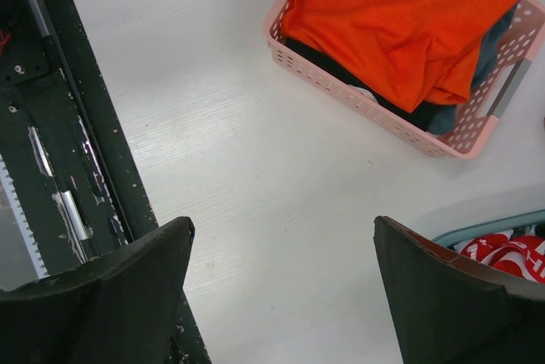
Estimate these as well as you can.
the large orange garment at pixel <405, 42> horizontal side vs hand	Right.
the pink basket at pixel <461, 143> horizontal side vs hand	Right.
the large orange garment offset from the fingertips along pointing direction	28.6 centimeters.
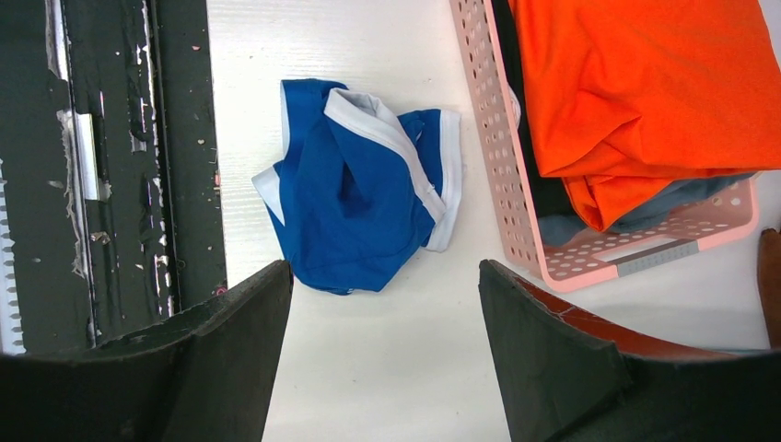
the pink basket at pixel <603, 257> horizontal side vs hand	Right.
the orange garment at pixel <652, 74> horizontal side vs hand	Right.
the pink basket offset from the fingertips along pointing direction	11.1 centimeters.
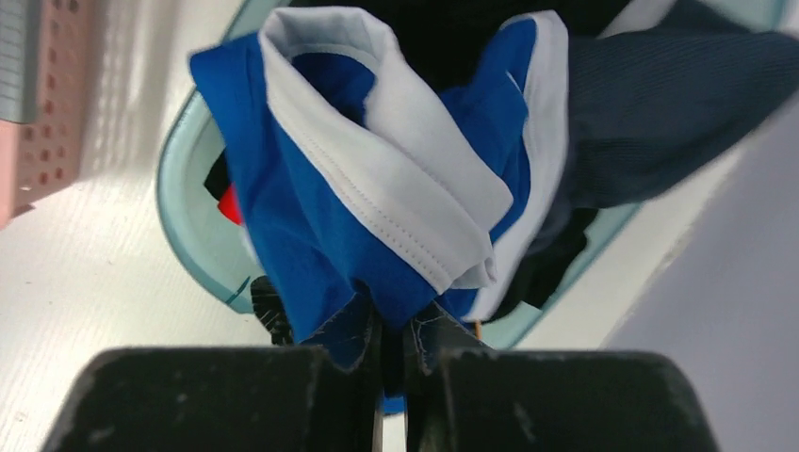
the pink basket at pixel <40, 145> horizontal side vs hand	Left.
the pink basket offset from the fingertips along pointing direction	9.5 centimeters.
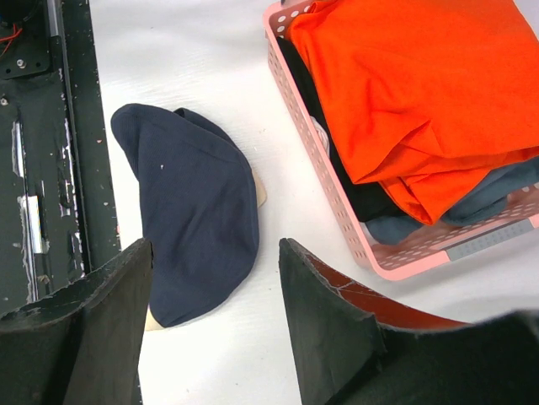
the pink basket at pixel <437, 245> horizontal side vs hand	Right.
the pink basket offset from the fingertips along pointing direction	10.7 centimeters.
